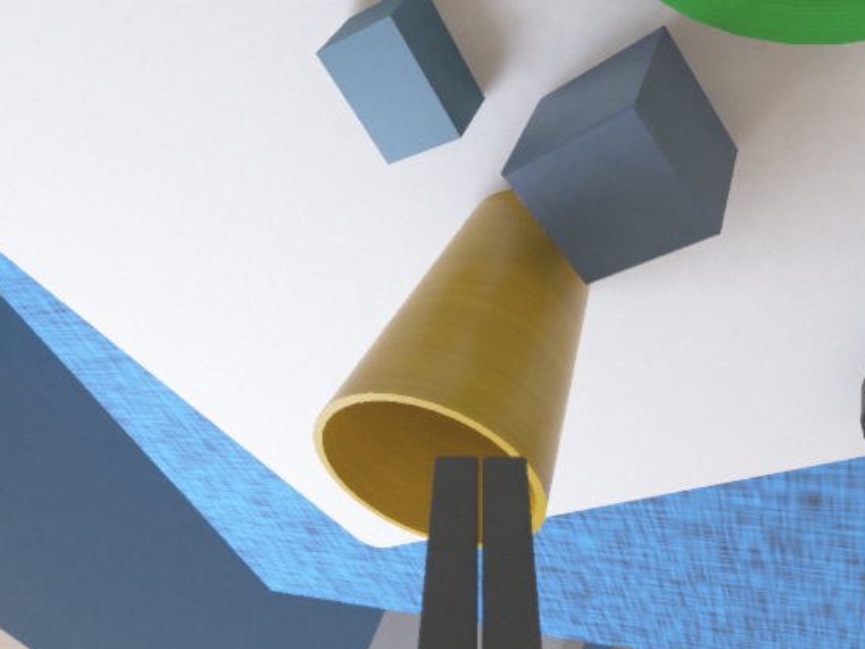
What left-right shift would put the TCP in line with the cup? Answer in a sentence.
Taken left-right from the claw, the cup is located 0.2 inches to the left.
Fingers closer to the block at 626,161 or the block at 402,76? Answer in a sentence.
Between the block at 402,76 and the block at 626,161, my fingertips are closest to the block at 626,161.
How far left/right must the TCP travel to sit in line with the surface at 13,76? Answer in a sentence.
The left/right displacement of the surface at 13,76 relative to the tool tip is 7.6 inches to the left.
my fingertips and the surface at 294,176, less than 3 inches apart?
No
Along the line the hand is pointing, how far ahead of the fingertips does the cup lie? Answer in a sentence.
The fingertips would come level with the cup after a forward move of 2.9 inches.
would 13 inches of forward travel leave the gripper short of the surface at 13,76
No
